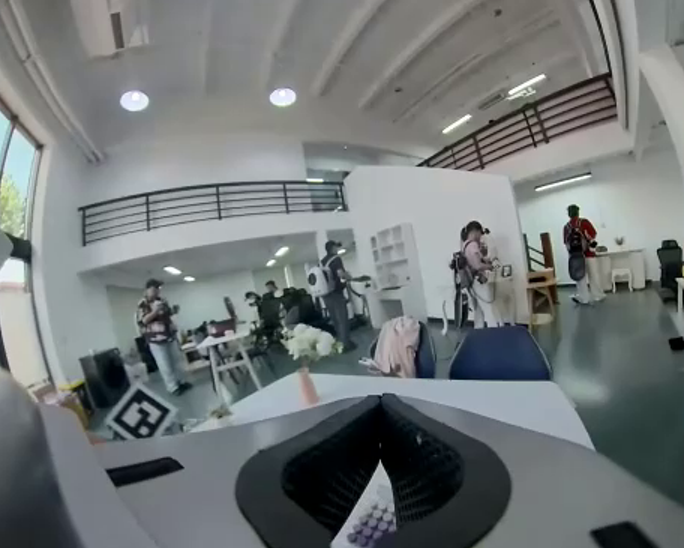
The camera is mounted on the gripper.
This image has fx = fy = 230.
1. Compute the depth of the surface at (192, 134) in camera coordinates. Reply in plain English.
The surface at (192, 134) sits 4.543 m from the camera.
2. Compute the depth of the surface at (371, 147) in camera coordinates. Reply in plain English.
The surface at (371, 147) sits 6.393 m from the camera.
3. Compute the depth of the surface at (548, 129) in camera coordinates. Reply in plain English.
The surface at (548, 129) sits 2.575 m from the camera.
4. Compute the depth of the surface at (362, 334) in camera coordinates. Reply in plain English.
The surface at (362, 334) sits 4.278 m from the camera.
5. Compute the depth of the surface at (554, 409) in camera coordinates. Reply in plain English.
The surface at (554, 409) sits 0.374 m from the camera.
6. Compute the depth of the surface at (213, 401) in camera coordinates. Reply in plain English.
The surface at (213, 401) sits 2.470 m from the camera.
